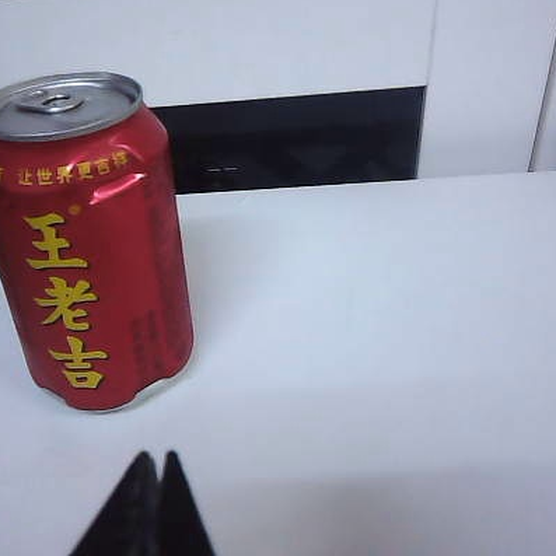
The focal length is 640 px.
The distance separating the red metal can at column 83, row 241 from the fingertips is 11.0 cm.
